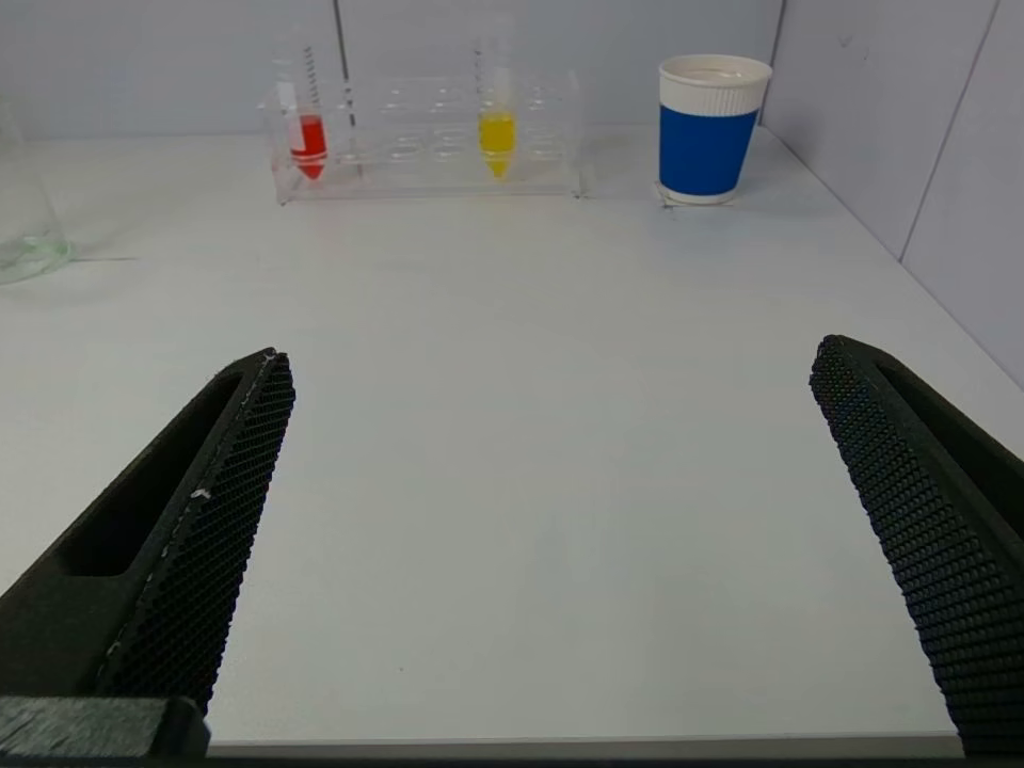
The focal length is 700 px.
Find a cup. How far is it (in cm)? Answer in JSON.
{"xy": [714, 83], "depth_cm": 46.0}
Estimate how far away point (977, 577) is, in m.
0.080
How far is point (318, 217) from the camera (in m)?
0.523
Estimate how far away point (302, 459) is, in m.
0.316
